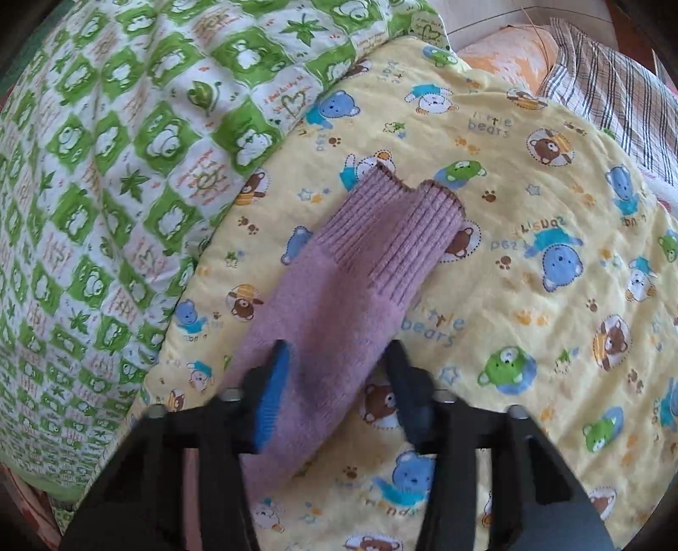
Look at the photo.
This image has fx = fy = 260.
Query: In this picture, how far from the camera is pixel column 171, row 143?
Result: around 0.148m
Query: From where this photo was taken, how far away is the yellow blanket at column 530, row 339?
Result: around 0.106m
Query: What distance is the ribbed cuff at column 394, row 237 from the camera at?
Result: around 0.132m
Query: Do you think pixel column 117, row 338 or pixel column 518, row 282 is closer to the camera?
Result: pixel column 518, row 282
